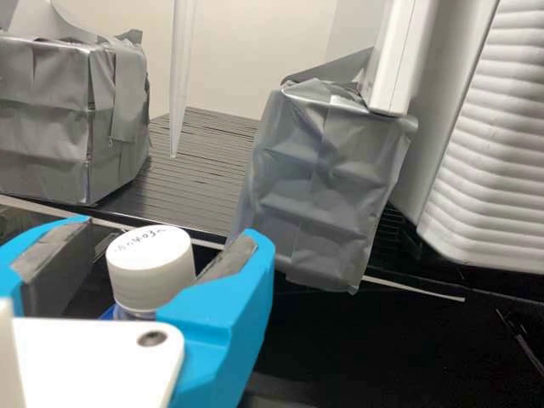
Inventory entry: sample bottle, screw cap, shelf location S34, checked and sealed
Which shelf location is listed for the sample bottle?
The sample bottle is listed at shelf location S34.
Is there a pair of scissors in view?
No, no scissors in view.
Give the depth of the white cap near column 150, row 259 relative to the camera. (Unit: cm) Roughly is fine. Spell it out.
Seventeen centimetres.
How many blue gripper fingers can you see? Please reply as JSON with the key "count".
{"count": 2}
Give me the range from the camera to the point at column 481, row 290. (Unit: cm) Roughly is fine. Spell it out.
Twenty-seven centimetres.
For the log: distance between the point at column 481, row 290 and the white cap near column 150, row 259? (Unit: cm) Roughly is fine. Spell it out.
Twenty-four centimetres.
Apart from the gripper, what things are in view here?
Bottle with a white cap, two grey taped blocks, a clear tapered tip, a white ribbed object
